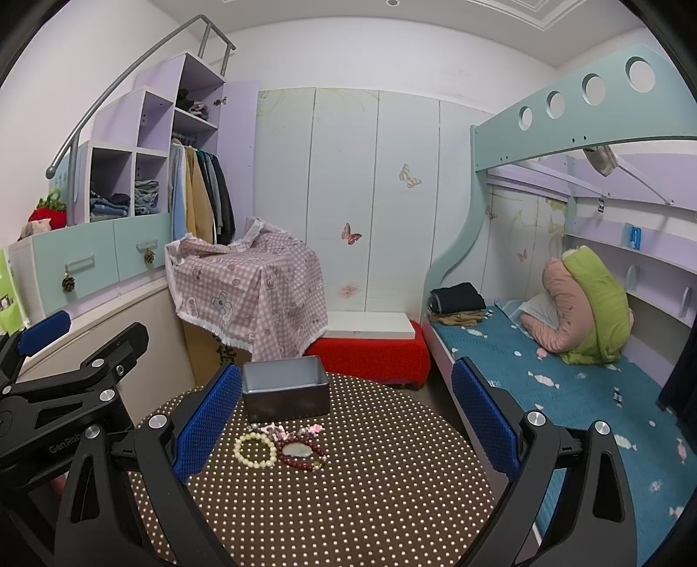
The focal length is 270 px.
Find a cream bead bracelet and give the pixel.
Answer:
[255,450]

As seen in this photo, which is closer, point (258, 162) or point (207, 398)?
point (207, 398)

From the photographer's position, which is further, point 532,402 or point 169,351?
point 169,351

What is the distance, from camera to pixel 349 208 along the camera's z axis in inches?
63.55

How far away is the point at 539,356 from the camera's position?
42.83 inches

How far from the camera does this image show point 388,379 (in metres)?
1.53

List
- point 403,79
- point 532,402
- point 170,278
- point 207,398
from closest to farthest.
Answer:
point 207,398 < point 532,402 < point 170,278 < point 403,79

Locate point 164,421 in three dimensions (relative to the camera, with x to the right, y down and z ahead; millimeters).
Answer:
(-56, 41, 63)

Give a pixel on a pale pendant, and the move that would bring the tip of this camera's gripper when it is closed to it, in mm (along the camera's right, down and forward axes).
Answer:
(302,452), offset (-62, 202, 213)

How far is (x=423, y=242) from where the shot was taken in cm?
165.5

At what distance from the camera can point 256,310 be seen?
987mm

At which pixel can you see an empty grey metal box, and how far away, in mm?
(285,387), 403 mm

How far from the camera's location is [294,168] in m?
1.55

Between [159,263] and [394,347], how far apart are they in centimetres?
128.2

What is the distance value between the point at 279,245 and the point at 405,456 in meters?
1.27

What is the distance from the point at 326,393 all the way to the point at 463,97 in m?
1.94

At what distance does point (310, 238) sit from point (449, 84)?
145.8 centimetres

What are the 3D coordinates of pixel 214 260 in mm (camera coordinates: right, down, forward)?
(-547, -128, 1051)

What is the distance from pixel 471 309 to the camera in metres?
1.47

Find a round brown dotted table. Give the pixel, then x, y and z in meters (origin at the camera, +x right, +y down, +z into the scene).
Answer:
(370, 480), at (0.037, 0.260, 0.302)

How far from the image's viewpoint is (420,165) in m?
1.51
